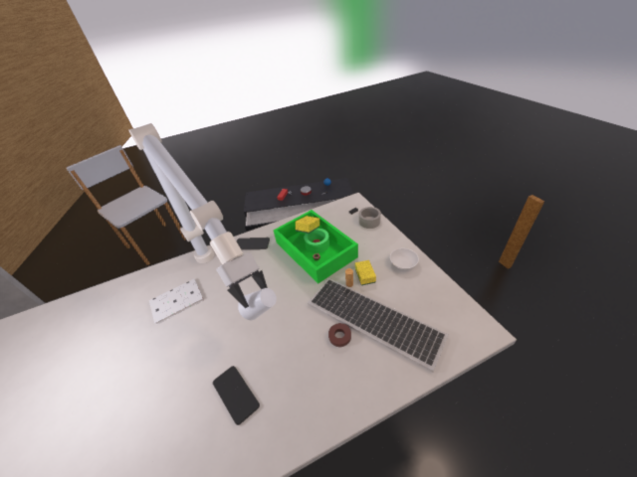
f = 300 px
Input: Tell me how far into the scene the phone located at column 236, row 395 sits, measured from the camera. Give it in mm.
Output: 825
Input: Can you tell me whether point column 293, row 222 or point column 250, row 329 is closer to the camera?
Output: point column 250, row 329
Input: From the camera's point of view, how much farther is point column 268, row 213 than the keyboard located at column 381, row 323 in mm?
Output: 1440
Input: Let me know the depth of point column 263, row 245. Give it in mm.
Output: 1265
